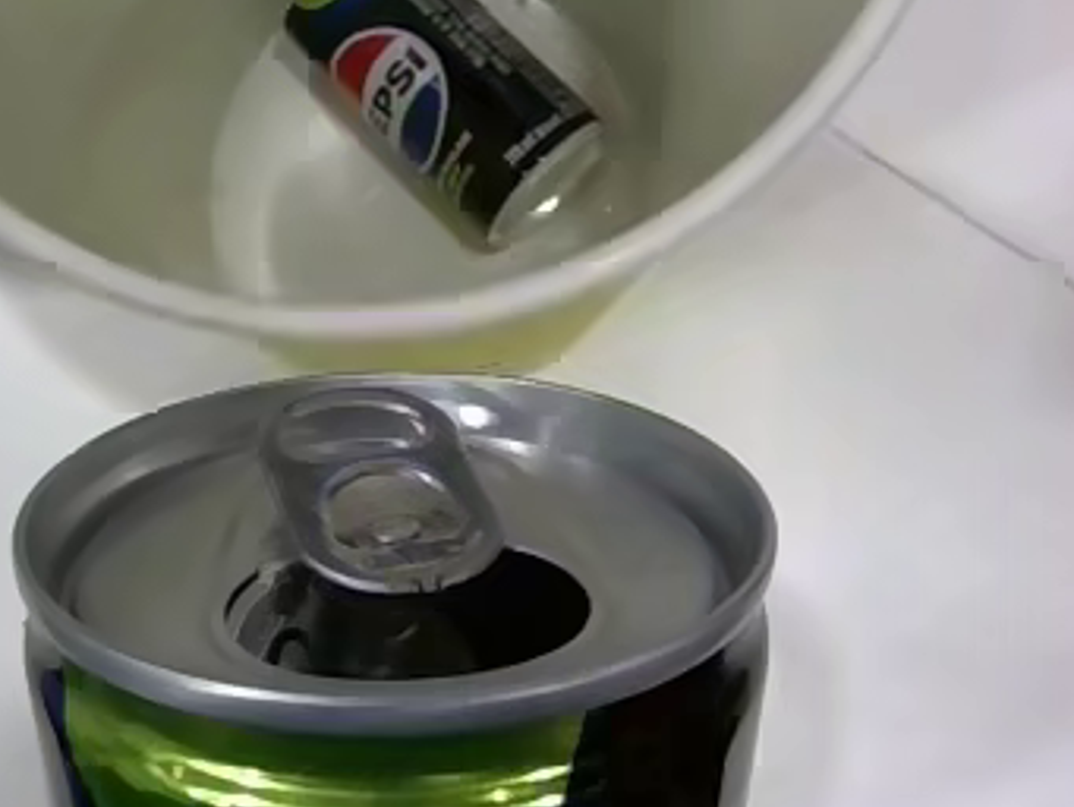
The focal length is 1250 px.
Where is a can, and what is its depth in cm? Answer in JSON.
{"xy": [442, 89], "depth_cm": 38.8}
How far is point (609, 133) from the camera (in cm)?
41.1
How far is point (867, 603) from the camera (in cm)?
40.3
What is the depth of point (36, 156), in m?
0.296
